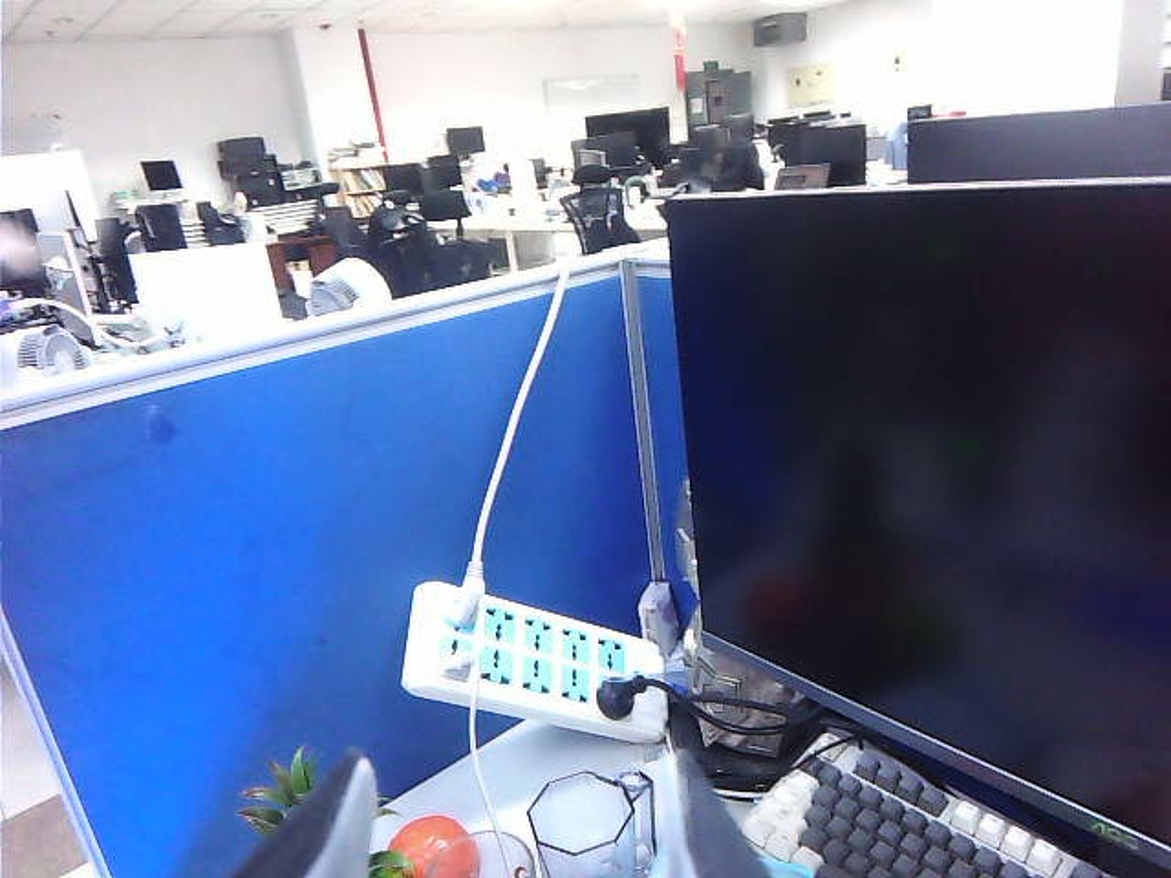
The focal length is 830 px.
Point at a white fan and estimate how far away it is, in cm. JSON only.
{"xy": [348, 284], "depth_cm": 241.5}
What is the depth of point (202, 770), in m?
0.676
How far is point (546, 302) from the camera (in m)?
0.811
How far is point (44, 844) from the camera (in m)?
1.820
